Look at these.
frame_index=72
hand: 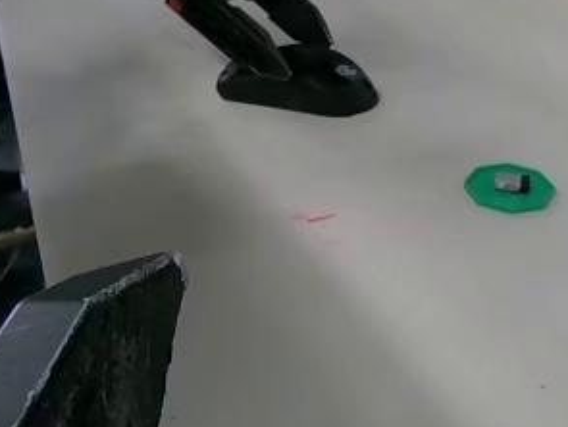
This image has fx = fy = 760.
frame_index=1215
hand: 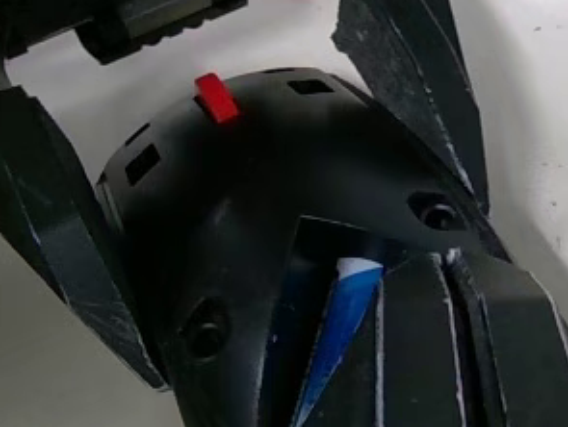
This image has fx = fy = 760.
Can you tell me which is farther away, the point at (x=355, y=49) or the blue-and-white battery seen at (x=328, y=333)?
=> point at (x=355, y=49)
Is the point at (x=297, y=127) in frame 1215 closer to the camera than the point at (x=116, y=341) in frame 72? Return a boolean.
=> False
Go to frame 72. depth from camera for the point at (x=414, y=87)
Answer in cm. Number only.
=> 51.0
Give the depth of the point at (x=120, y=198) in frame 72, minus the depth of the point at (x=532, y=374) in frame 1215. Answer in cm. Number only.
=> 34.2
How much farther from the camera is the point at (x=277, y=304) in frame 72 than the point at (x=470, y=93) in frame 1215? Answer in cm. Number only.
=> 19.4
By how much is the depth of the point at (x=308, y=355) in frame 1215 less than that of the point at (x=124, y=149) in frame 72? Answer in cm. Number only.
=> 34.6
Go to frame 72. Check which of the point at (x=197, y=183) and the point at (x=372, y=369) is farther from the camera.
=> point at (x=197, y=183)
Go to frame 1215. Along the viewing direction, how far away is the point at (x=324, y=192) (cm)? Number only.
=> 12.1
